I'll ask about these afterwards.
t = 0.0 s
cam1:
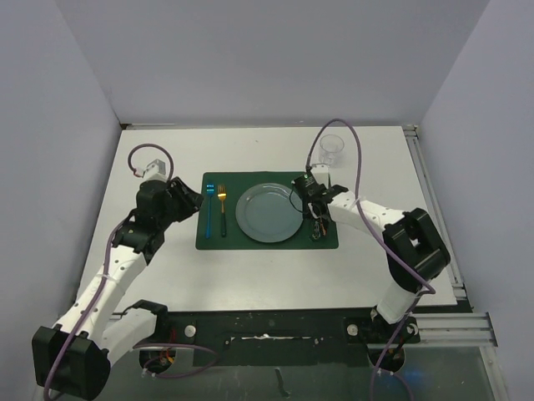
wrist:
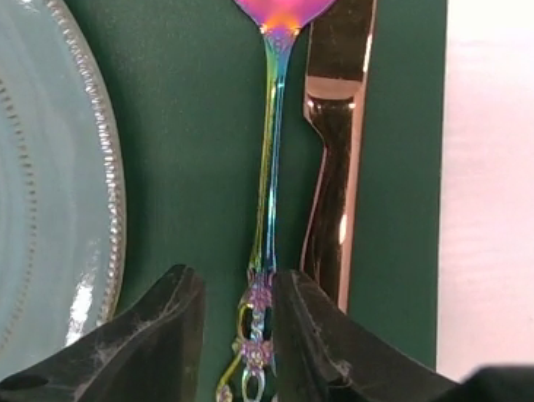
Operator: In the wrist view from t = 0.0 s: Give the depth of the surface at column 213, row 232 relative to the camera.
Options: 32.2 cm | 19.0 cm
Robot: 19.0 cm
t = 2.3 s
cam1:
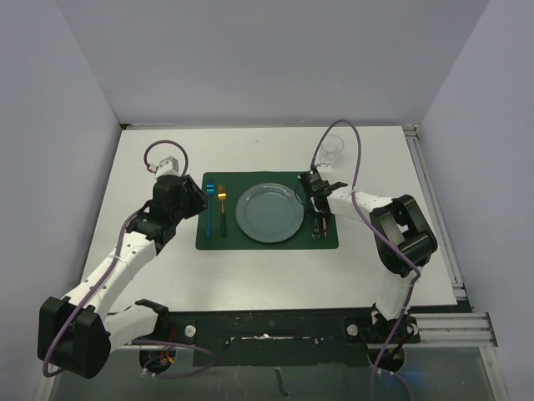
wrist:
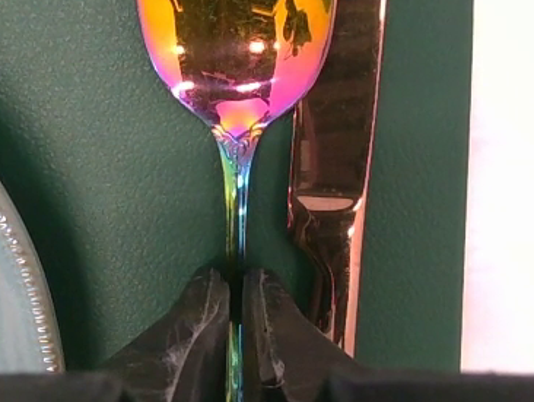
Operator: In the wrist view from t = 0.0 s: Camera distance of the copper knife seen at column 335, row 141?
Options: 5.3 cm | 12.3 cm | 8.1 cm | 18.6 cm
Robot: 18.6 cm
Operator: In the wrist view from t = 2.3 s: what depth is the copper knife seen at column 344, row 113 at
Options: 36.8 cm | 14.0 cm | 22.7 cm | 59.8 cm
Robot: 14.0 cm
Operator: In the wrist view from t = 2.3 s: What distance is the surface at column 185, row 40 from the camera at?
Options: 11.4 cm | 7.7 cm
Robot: 11.4 cm
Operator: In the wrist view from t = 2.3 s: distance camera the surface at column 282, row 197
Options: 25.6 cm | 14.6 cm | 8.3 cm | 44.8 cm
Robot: 14.6 cm
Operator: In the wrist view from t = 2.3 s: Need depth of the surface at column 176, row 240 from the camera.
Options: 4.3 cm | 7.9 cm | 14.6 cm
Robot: 14.6 cm
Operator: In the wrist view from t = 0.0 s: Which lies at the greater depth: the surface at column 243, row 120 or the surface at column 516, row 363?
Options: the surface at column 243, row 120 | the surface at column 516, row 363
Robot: the surface at column 516, row 363
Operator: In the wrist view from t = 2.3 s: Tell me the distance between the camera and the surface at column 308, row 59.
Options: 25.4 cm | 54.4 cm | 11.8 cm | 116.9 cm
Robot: 11.8 cm
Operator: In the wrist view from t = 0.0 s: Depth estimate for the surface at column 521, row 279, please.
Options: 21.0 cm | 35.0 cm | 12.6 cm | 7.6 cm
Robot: 21.0 cm
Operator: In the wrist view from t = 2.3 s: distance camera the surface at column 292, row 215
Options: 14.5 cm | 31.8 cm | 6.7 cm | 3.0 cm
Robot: 14.5 cm
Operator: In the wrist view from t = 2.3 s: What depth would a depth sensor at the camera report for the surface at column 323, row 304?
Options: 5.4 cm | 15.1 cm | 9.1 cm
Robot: 15.1 cm
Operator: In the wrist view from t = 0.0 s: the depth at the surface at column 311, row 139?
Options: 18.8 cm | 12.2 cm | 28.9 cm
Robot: 18.8 cm
